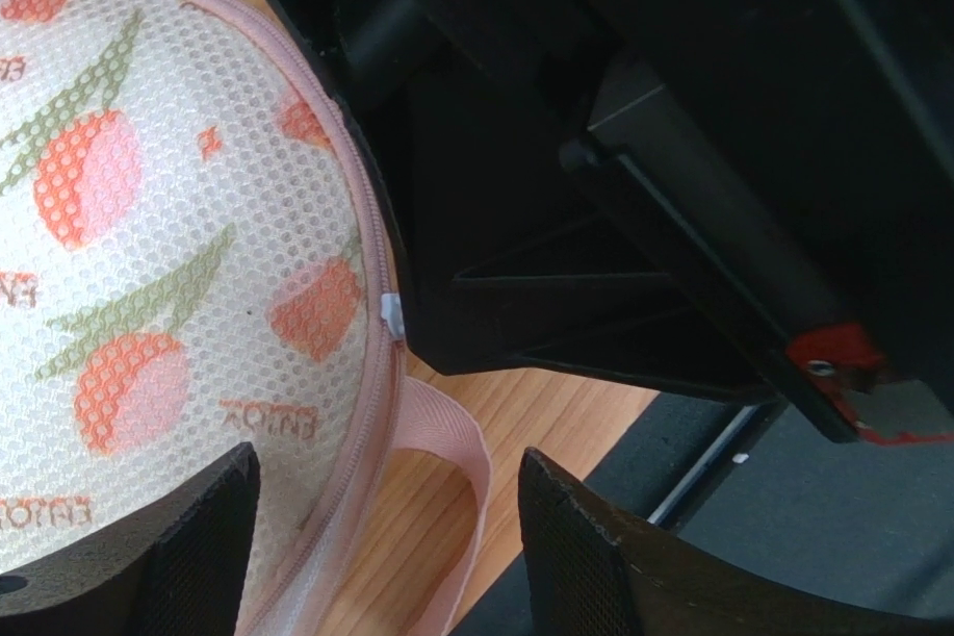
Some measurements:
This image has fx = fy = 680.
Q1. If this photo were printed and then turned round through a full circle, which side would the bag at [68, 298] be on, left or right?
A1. left

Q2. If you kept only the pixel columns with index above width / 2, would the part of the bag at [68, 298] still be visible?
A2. no

